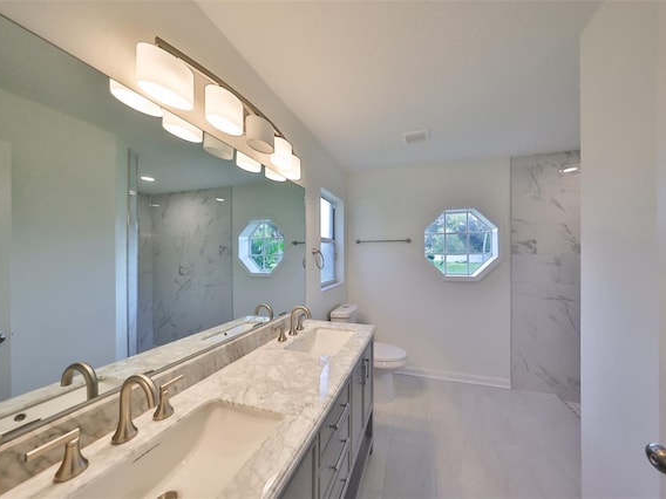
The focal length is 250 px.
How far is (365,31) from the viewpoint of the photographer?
3.73 feet

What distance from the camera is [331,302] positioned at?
252 centimetres

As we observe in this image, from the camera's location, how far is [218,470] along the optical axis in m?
0.74

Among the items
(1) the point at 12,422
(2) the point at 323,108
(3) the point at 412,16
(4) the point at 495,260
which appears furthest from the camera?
(4) the point at 495,260

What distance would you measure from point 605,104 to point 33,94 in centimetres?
186

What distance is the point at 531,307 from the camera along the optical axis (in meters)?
2.32

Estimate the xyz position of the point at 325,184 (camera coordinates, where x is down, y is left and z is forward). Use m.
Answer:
(-0.63, 0.06, 2.38)

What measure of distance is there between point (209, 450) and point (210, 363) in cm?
34

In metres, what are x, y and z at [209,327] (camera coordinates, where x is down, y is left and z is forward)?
(0.37, 0.58, 1.21)

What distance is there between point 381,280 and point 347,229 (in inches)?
29.2

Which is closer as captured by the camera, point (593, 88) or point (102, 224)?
point (102, 224)

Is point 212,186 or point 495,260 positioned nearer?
point 212,186

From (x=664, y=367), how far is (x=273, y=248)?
162cm

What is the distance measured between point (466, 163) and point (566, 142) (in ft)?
2.71

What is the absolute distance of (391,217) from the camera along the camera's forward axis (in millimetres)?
2820

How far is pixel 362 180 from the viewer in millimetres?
2933

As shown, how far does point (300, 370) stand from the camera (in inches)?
41.8

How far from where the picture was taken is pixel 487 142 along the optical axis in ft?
6.99

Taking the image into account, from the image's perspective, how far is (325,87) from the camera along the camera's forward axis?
5.05 ft

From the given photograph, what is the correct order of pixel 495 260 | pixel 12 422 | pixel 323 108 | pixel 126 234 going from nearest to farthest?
pixel 12 422 → pixel 126 234 → pixel 323 108 → pixel 495 260

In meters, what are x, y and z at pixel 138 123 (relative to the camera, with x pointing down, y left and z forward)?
(-0.45, 0.68, 0.92)

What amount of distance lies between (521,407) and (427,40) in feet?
9.46

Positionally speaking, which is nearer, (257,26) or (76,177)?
(76,177)
